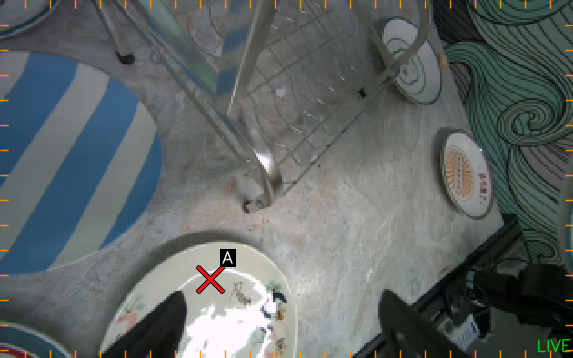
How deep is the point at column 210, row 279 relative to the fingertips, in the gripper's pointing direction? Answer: 104 mm.
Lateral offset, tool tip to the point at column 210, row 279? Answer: Looks like 82 mm to the left.
